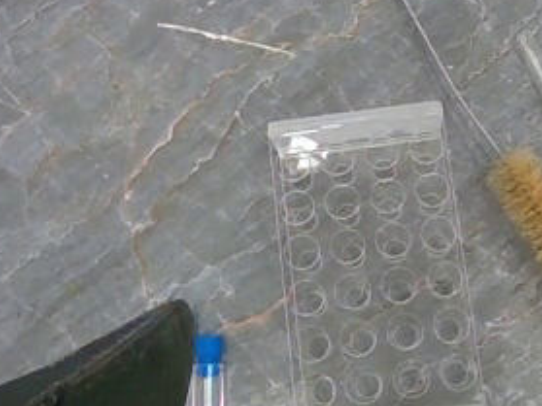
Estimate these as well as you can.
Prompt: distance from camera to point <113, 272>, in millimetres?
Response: Maybe 362 mm.

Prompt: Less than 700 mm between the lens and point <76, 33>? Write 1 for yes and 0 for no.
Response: 1

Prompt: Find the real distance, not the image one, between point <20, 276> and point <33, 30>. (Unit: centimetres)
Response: Around 12.2 cm.

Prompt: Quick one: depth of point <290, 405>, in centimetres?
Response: Somewhere near 33.3 cm.

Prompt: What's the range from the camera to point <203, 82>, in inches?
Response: It's about 14.9 in away.

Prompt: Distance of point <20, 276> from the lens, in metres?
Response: It's about 0.370 m away.

